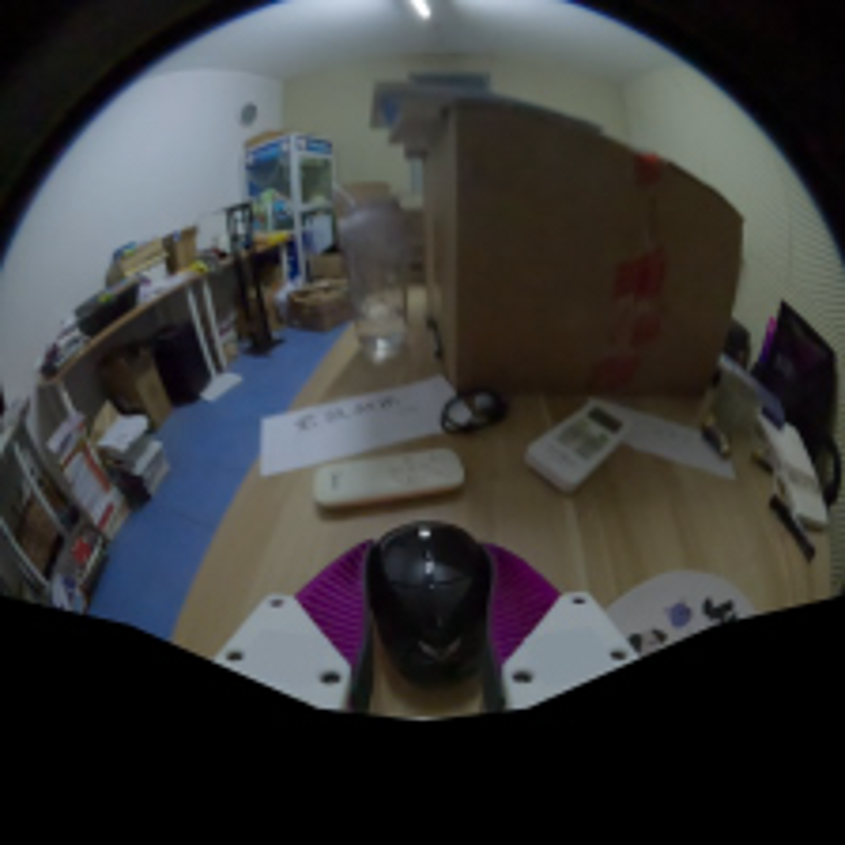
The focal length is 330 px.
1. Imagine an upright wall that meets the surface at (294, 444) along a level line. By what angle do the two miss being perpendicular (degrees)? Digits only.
1
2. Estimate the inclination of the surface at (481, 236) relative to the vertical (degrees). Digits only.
0
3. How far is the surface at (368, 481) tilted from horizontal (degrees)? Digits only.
1
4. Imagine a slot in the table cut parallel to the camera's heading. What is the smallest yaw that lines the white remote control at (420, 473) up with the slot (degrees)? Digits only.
80
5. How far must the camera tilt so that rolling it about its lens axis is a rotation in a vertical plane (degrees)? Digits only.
38
